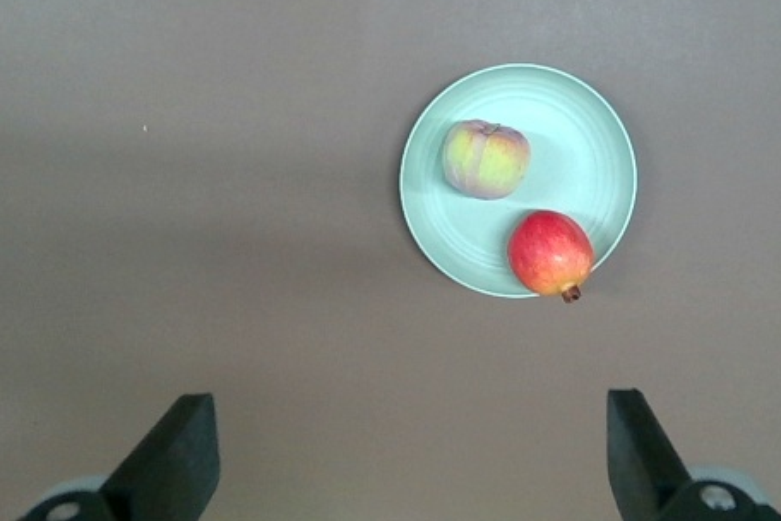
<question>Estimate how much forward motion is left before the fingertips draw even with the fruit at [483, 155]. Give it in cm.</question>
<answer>Around 41.8 centimetres to go.</answer>
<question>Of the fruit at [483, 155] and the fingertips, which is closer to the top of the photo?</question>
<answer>The fruit at [483, 155] is closer to the top edge than the fingertips.</answer>
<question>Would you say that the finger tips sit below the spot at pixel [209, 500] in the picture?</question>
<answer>No.</answer>
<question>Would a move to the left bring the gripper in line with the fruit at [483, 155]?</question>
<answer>No.</answer>
